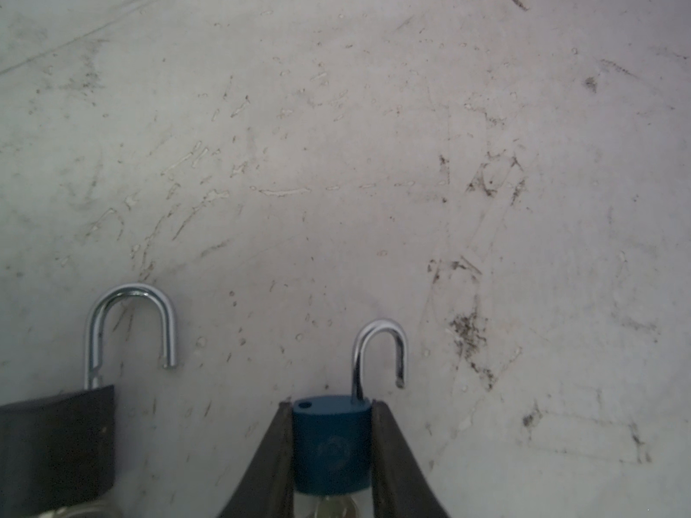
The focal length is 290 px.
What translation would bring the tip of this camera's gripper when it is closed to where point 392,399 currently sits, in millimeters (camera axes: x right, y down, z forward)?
(21, -2, 13)

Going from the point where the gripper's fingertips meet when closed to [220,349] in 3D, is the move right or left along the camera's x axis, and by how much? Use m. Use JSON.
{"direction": "left", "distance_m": 0.040}

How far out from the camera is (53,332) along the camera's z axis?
0.10 m

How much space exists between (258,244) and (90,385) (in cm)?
6.9

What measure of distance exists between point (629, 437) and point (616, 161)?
0.11 m

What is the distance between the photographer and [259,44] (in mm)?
132

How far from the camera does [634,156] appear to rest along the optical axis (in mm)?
147

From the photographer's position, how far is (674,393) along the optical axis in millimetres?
123

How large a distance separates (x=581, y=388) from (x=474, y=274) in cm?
5.7

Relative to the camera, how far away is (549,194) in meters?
0.14

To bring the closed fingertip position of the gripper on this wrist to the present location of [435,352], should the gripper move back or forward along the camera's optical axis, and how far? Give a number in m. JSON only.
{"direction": "forward", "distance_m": 0.019}

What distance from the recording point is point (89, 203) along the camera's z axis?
10.7cm

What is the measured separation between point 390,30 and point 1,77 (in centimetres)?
16.9

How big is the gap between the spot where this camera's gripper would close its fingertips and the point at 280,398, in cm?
2.1

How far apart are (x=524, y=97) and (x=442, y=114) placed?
0.04 metres

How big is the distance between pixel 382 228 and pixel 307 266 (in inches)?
1.35

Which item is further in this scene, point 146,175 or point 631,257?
point 631,257

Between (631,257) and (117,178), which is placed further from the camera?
(631,257)

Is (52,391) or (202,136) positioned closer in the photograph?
(52,391)

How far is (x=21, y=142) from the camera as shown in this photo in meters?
0.11

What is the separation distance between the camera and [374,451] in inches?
3.34

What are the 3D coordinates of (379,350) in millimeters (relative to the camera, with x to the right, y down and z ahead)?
(13, 32, 111)

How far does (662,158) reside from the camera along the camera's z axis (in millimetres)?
149

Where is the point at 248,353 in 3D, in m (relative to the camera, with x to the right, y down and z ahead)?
(-0.035, 0.032, 0.104)

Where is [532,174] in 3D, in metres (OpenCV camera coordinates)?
(0.085, -0.036, 0.136)
